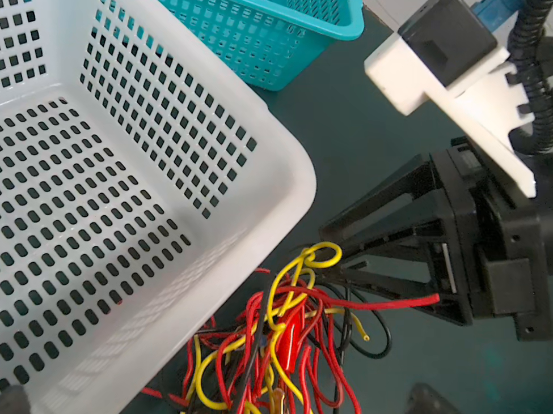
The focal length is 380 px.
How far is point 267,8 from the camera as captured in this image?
1.022 ft

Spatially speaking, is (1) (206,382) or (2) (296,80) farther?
(2) (296,80)

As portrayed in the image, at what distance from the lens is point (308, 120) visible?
0.43 m

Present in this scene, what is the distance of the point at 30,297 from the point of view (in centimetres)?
22.3

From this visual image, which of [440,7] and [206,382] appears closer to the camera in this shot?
[440,7]

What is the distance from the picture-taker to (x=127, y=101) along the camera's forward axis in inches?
11.27

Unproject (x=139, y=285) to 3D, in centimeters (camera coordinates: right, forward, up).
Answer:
(-9.9, 26.1, -5.2)

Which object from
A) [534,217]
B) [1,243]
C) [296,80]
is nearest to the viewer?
[534,217]

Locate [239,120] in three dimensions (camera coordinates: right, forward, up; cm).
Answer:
(-2.6, 24.7, 5.3)

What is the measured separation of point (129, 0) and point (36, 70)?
10.3 centimetres

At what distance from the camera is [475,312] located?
0.662 feet

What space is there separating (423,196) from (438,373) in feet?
0.60

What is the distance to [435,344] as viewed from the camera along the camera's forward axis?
347mm

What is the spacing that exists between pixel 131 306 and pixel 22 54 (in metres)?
0.20

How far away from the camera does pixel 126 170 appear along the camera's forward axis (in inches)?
11.60

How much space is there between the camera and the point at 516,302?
7.44 inches

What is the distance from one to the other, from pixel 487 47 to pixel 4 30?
29.8 centimetres

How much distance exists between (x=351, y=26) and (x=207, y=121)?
173 millimetres

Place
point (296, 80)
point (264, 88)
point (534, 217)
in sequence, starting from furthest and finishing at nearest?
point (296, 80)
point (264, 88)
point (534, 217)

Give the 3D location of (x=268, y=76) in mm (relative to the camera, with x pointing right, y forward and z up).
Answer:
(-11, 399, 128)

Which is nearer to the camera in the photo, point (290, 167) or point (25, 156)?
point (290, 167)

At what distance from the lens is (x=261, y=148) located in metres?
0.24

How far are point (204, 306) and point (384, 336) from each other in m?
0.21
